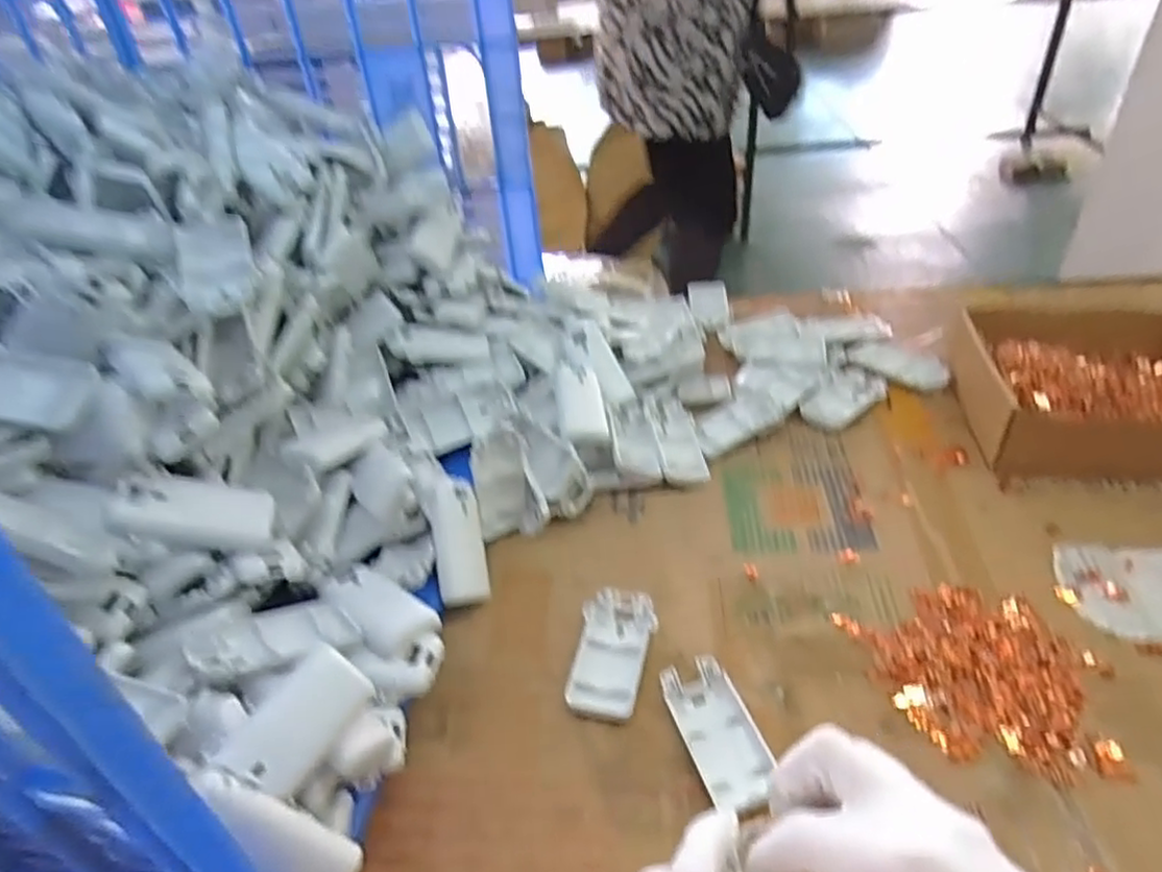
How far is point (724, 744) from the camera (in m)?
0.451
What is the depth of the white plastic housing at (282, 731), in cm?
38.6
